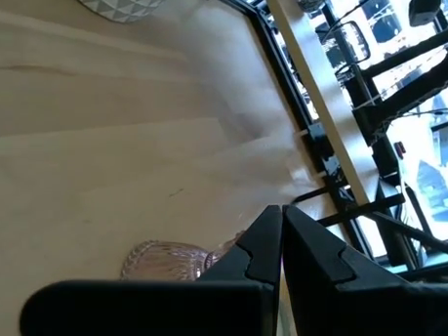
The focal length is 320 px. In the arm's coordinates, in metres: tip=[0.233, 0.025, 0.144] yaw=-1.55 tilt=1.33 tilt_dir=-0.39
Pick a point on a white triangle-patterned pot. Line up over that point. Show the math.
White triangle-patterned pot: at (122, 2)
Where the gripper would land: (26, 302)
Offset right in the image ≈ -0.055 m (as if seen from straight overhead; perspective puts the point's pixel right of the landing spot)
Offset up in the image ≈ 0.254 m
Image right, in the arm's axes = (cos(yaw), sin(yaw)) = (cos(-1.55), sin(-1.55)) = (0.021, -1.000)
Image up, in the arm's axes = (-sin(yaw), cos(yaw)) = (1.000, 0.021)
Move = offset right × image right + offset up × image up = -0.055 × (0.021, -1.000) + 0.254 × (1.000, 0.021) = (0.253, 0.060) m
Goal = tip + move = (0.233, 0.025) + (0.253, 0.060) = (0.486, 0.085) m
Length of the move = √(0.253² + 0.060²) = 0.260 m
Lined up before the move (within 0.02 m)? 0.260 ≥ 0.02, so no
